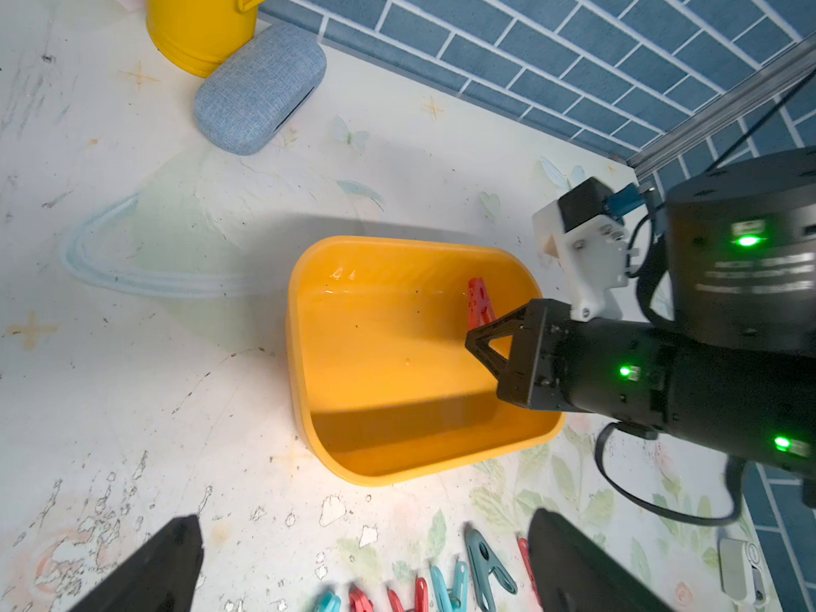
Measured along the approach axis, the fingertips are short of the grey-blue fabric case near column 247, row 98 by 282 millimetres.
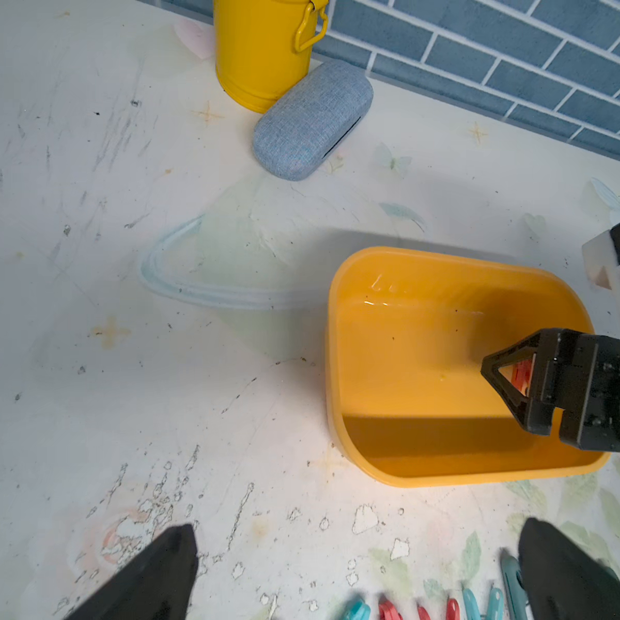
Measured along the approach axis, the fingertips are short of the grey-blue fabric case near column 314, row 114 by 315 millimetres.
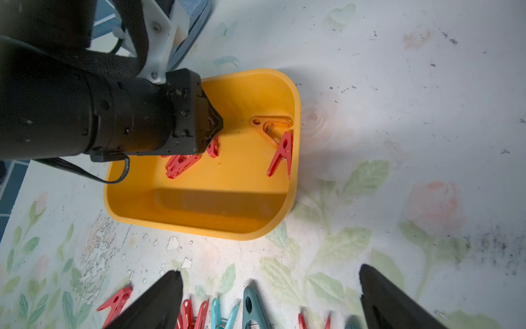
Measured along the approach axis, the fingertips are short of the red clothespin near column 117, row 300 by 92 millimetres.
